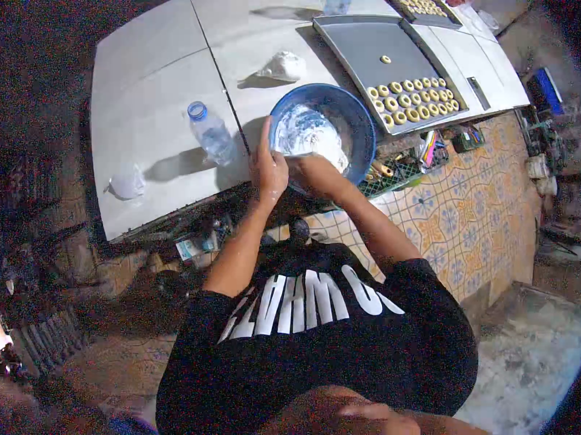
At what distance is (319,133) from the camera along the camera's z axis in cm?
52.8

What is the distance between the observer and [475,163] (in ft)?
5.100

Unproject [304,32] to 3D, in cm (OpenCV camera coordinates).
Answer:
(6.0, -57.9, 52.1)

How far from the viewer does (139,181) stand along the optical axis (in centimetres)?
49.2

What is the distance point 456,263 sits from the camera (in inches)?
61.60

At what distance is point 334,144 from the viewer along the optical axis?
540mm

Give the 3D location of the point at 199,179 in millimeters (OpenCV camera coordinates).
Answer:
(-234, -99, 535)

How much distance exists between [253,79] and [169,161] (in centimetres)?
33.7

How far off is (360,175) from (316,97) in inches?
9.02

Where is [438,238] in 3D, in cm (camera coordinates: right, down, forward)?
(123.5, 17.1, 155.8)

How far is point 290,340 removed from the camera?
258 mm

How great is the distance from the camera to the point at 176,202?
532 millimetres

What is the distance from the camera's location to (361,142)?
21.42 inches

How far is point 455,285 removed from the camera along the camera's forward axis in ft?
5.220
